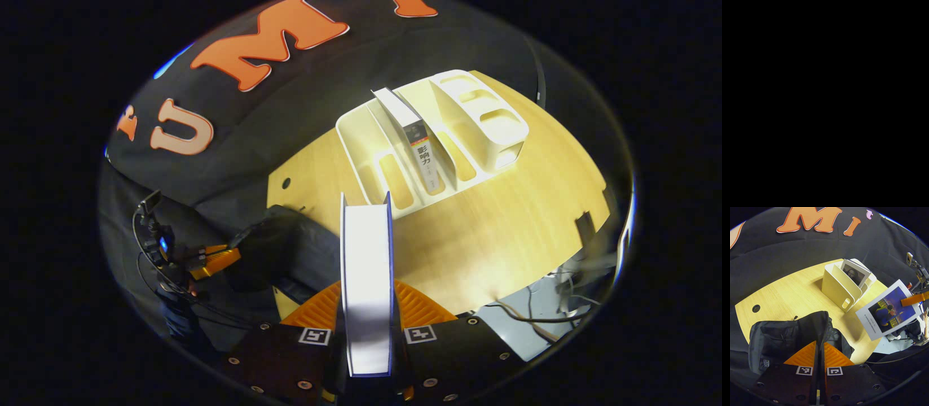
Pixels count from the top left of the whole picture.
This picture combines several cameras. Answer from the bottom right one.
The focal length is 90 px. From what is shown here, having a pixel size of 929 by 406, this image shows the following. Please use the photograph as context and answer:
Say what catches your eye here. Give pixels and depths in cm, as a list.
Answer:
- cream bookshelf (840, 287): 41.6 cm
- wooden table (786, 295): 48.8 cm
- black schoolbag (775, 339): 28.8 cm

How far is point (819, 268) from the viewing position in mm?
710

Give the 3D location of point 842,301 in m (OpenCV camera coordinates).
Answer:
(0.070, -0.028, 0.475)

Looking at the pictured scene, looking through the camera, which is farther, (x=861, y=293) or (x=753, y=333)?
(x=861, y=293)

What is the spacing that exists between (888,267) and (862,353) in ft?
3.92

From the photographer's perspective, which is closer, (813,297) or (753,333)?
(753,333)

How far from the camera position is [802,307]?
468mm

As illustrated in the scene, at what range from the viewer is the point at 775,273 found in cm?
46.4

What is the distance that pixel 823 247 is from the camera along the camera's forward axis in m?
0.53

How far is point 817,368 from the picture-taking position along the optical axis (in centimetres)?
6.8

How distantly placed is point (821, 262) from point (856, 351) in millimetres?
812

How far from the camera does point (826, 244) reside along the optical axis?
0.52 meters

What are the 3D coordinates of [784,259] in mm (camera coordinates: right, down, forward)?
(-259, -328, 410)

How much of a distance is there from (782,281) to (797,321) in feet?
1.25

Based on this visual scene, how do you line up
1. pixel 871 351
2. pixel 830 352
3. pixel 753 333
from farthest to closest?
1. pixel 871 351
2. pixel 753 333
3. pixel 830 352

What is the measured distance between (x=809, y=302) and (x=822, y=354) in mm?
428

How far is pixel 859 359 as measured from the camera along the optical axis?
372mm

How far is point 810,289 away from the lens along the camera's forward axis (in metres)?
0.56
